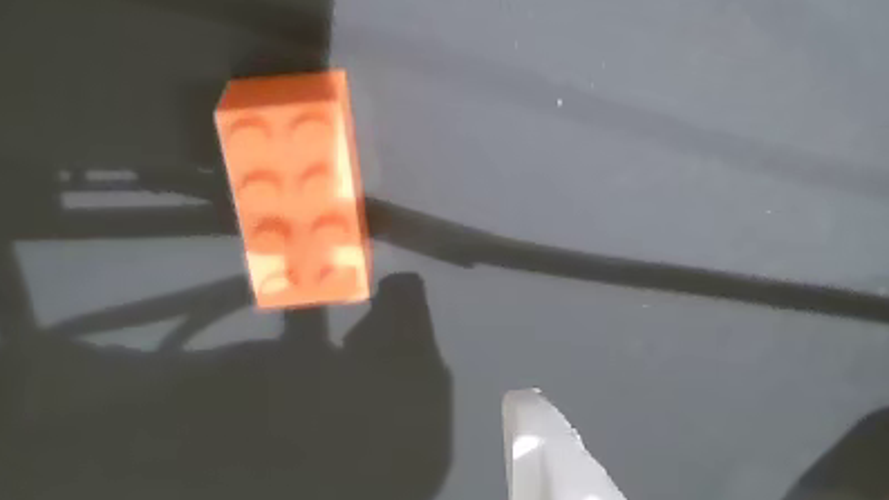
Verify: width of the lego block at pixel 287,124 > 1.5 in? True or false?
False
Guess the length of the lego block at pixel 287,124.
1.3 in
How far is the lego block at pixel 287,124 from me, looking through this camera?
4.2 in
